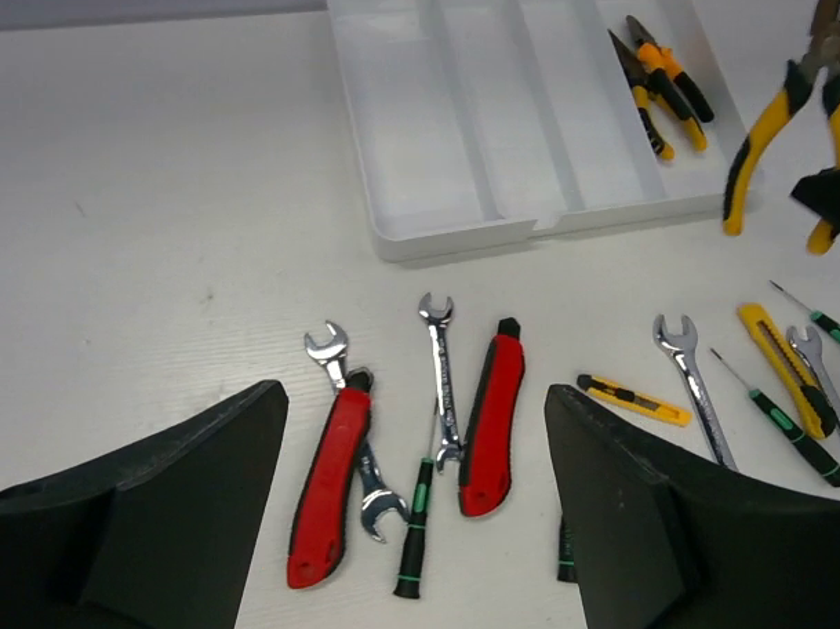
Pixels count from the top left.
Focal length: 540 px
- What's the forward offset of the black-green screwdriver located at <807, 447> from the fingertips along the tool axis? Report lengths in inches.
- 5.0 inches
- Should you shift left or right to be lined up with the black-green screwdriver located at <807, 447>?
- Right
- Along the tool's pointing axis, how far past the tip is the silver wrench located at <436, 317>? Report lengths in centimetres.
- 21.0 centimetres
